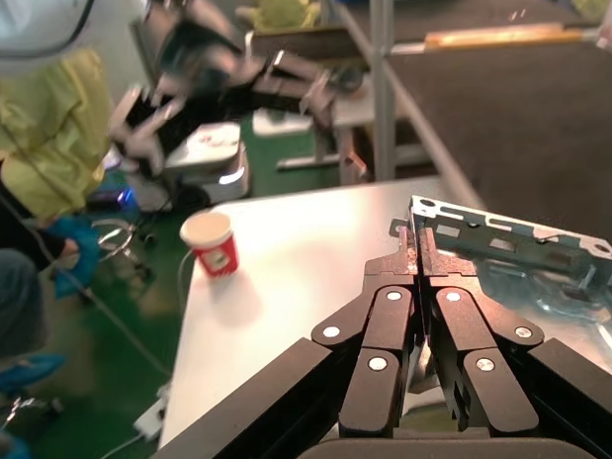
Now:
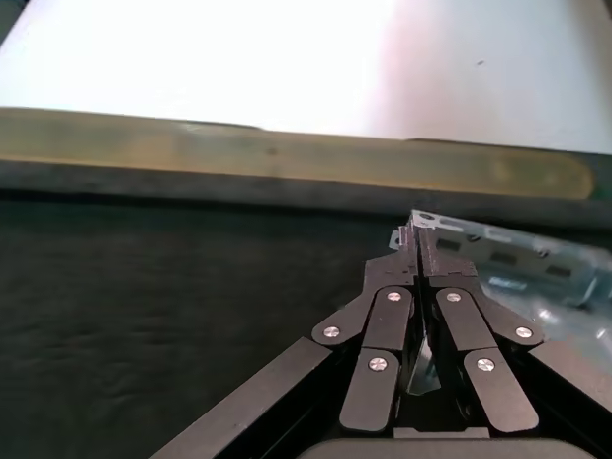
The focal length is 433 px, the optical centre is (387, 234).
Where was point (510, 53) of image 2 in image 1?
hidden
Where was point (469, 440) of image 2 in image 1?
on the gripper
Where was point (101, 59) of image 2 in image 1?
[212, 373]
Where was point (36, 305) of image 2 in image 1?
out of view
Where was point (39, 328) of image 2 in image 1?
out of view
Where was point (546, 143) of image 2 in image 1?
hidden
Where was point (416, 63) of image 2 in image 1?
hidden
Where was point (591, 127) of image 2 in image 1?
hidden
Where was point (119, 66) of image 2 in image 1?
[224, 375]
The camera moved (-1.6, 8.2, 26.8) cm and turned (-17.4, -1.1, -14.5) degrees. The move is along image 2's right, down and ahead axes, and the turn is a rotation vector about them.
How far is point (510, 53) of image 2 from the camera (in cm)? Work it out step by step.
Same point in image 1: hidden, so can't triangulate
Estimated depth: about 40.3 cm
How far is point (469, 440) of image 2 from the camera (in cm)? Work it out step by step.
Same point in image 1: it moves with the camera, so can't triangulate
Estimated depth: about 6.7 cm
